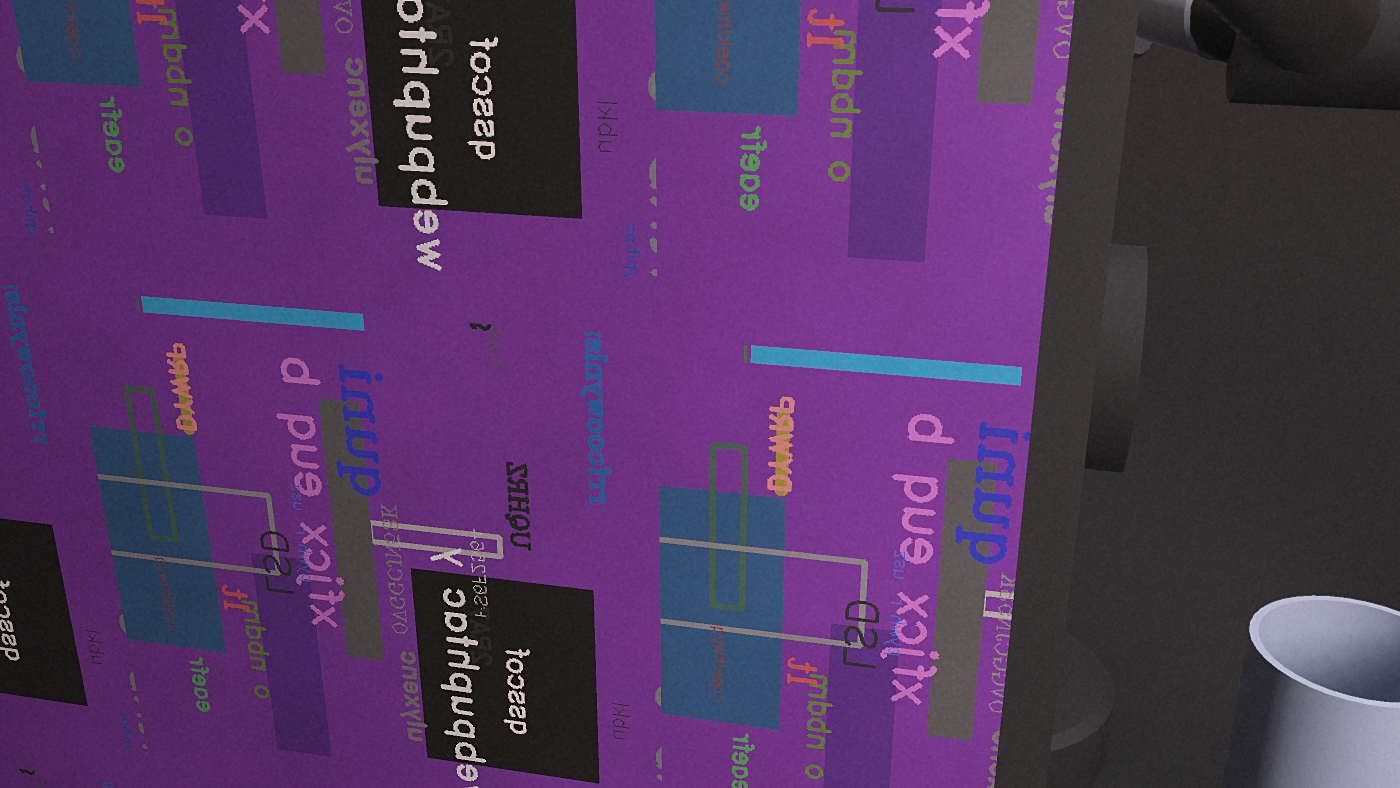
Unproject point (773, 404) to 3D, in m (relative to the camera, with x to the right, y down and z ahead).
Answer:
(0.012, 0.002, 0.229)

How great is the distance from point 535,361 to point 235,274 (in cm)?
5.7

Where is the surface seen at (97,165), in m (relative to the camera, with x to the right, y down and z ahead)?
(-0.106, -0.040, 0.241)

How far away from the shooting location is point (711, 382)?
0.754 feet

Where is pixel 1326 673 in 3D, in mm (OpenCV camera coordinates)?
(235, 105, 513)

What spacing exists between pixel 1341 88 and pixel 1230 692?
336 millimetres

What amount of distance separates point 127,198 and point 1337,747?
0.404m

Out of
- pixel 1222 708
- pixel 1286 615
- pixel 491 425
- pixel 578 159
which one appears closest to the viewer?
pixel 578 159

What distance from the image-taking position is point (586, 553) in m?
0.248

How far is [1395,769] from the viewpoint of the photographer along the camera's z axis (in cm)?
44.8

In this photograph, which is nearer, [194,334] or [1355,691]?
[194,334]

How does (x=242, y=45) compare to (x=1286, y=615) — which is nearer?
(x=242, y=45)

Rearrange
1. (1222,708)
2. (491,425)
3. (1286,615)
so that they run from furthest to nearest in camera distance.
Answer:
1. (1222,708)
2. (1286,615)
3. (491,425)

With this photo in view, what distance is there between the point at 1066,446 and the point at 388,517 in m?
0.123

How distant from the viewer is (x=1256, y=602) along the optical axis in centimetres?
68.4

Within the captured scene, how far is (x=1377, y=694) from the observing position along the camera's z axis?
0.505 metres

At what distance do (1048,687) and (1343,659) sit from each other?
1.077ft

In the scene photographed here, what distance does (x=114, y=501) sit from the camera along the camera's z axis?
26.8 cm

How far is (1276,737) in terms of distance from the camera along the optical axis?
46.6 centimetres

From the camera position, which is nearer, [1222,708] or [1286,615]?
[1286,615]

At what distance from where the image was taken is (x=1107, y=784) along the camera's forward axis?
0.552 meters

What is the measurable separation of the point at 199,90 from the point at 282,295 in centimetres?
3.7

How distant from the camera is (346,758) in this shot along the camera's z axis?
0.916 feet
